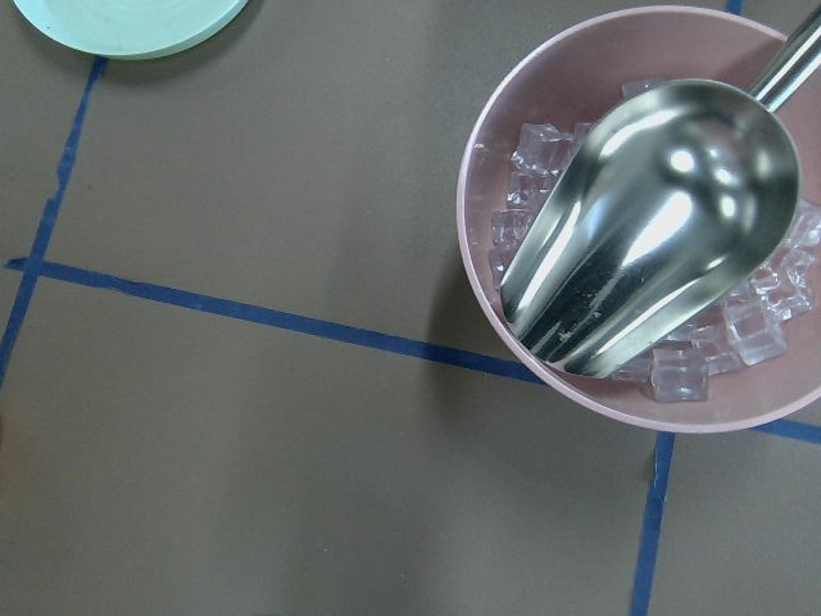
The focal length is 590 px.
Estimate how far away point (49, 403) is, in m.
0.36
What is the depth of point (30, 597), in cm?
34.6
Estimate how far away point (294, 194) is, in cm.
37.7
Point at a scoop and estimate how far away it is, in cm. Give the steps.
Location: (674, 199)
Endpoints: (620, 104), (744, 279)
Size in pixels = √((744 − 620)² + (279 − 104)²) = 214 px
Actual size ≈ 9.7 cm
Depth = focal length × actual size / size in pixels = 590 × 9.7 / 214 = 26.7 cm
